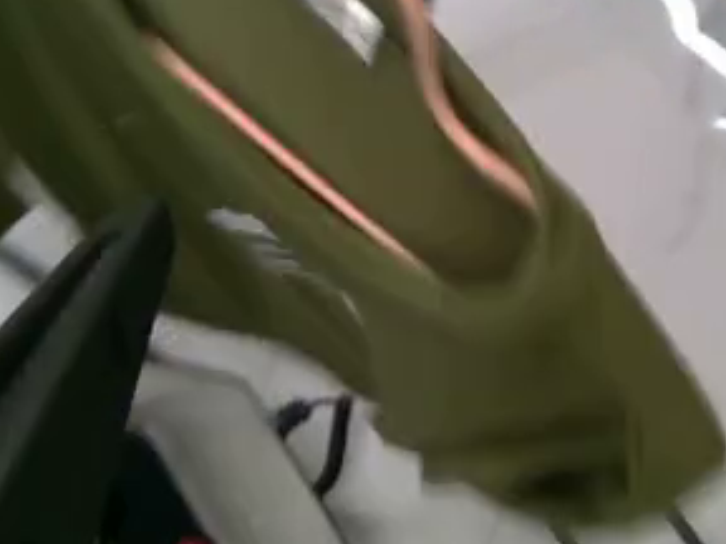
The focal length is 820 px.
The photo places the spot at pixel [255, 527] at a depth of 77.2 cm.
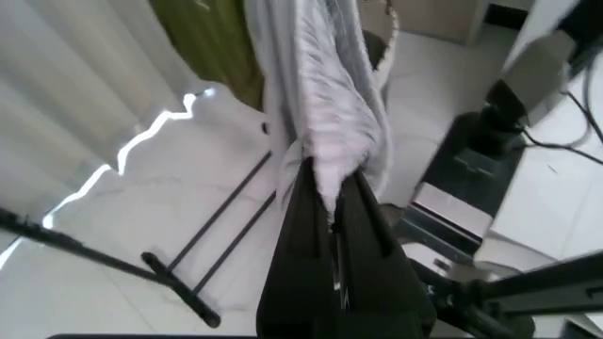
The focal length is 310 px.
The photo places the spot at pixel [455, 148] at a depth of 62.0 cm.
